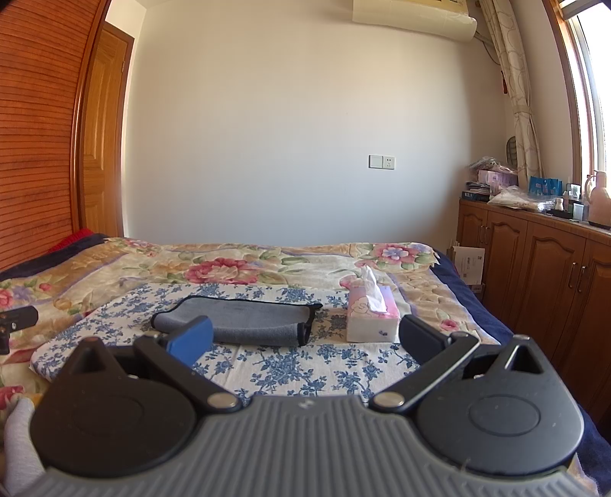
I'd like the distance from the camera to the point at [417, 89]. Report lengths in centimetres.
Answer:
Approximately 146.2 centimetres.
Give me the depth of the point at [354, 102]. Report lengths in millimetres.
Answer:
Approximately 1515 millimetres.
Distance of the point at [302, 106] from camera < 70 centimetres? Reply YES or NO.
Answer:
NO.
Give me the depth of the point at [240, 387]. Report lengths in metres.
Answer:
Approximately 0.318 metres.
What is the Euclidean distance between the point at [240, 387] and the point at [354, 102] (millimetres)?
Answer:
Approximately 1640 millimetres.
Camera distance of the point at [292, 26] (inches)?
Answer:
Approximately 54.9 inches.
